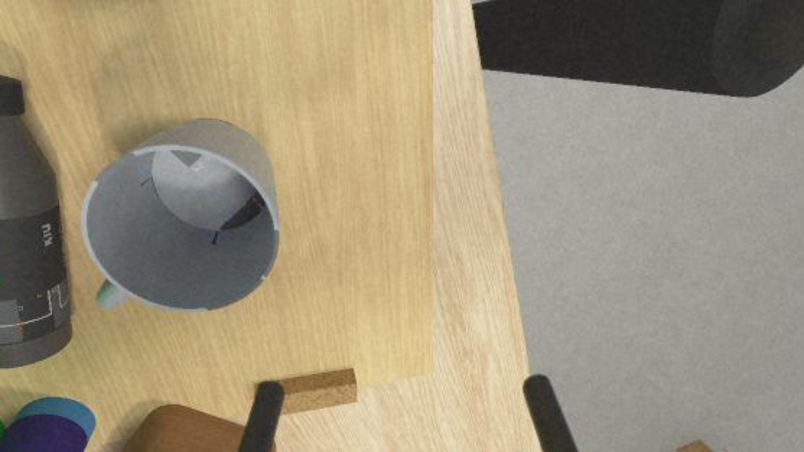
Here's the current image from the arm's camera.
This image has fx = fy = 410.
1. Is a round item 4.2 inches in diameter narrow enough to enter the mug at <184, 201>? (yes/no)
no
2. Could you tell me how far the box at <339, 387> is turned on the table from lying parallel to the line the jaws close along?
3°
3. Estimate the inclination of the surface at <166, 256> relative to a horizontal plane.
88°
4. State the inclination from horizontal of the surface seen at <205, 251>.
88°
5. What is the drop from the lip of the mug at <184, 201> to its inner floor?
3.2 inches
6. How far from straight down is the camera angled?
28°
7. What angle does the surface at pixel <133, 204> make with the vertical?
2°
